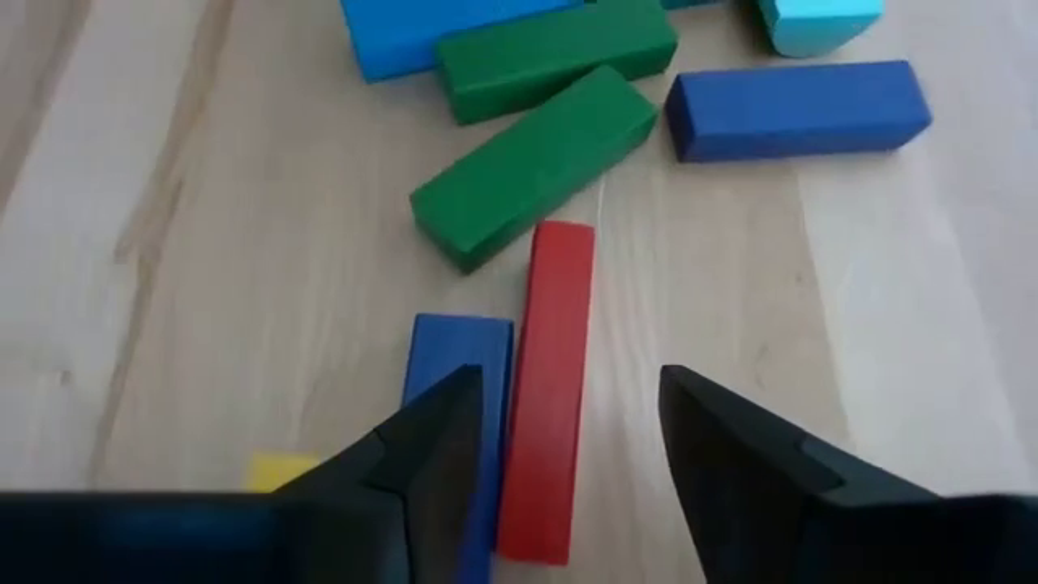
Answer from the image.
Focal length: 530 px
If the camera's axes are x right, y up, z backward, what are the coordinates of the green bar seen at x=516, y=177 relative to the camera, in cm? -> [-0.2, 3.3, -14.6]
